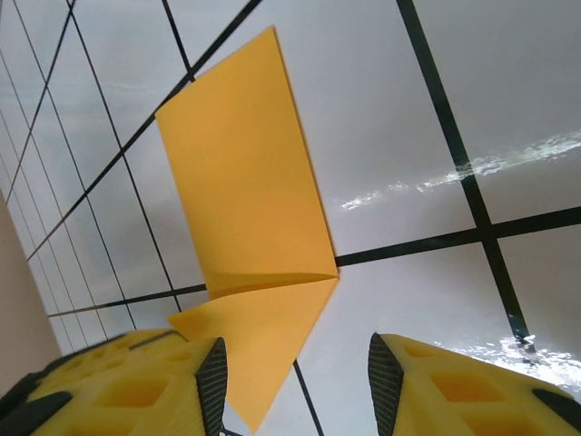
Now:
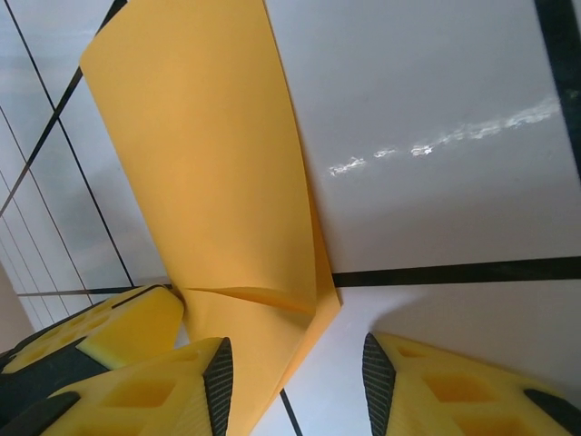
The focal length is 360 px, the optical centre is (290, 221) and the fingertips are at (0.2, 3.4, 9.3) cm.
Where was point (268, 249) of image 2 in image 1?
[289, 245]
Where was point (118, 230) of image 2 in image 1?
[167, 248]
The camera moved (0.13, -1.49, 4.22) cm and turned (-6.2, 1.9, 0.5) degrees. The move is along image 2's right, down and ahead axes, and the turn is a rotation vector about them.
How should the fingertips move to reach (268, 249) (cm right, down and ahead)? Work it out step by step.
Match in image 1: (289, 245)
Lens distortion: small
With the camera's turn undone = (289, 245) rotated by (6.2, -1.9, -0.5) degrees = (277, 206)
Disparity in y = 206 - 249 = -43 px
Pixels from centre = 206 - 221 = -15 px
Depth = (focal length × move down - pixels from centre × move ahead) / disparity = (360 × (-1.49) - (-15) × 4.22) / (-43) = (-536.4 - (-63.3)) / (-43) = -473.1 / (-43) = 11.0 cm
Right of the camera = (x - centre x) × depth / focal length = (268 - 290) × 11.0 / 360 = -0.7 cm
Down from the camera = (y - centre y) × depth / focal length = (249 - 221) × 11.0 / 360 = 0.9 cm
Offset = (right, down, depth) - fingertips = (-0.7, 0.9, 11.0) - (0.2, 3.4, 9.3) = (-0.9, -2.5, 1.7) cm
Would closing now pinch that exact spot? no
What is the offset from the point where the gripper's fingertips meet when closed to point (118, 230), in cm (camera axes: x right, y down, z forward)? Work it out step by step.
Match in image 1: (167, 248)
Lens distortion: small
With the camera's turn undone = (167, 248) rotated by (6.2, -1.9, -0.5) degrees = (154, 210)
Disparity in x = 154 - 118 = 36 px
Pixels from centre = 154 - 290 = -136 px
Depth = (focal length × move right - pixels from centre × move ahead) / disparity = (360 × 0.13 - (-136) × 4.22) / 36 = (46.8 - (-573.92)) / 36 = 620.72 / 36 = 17.2 cm
Right of the camera = (x - centre x) × depth / focal length = (118 - 290) × 17.2 / 360 = -8.2 cm
Down from the camera = (y - centre y) × depth / focal length = (230 - 221) × 17.2 / 360 = 0.4 cm
Offset = (right, down, depth) - fingertips = (-8.2, 0.4, 17.2) - (0.2, 3.4, 9.3) = (-8.4, -3.0, 7.9) cm
Would closing now pinch that exact spot? no
